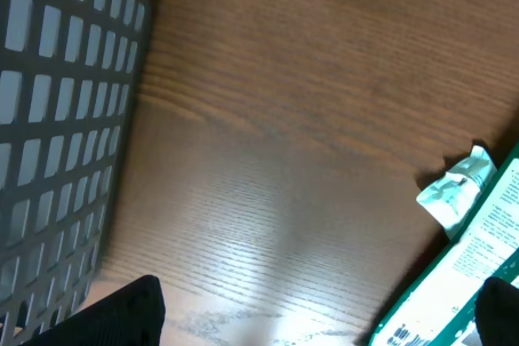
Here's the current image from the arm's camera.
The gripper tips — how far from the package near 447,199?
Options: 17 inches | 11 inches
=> 11 inches
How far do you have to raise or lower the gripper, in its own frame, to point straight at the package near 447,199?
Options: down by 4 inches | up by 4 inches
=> down by 4 inches
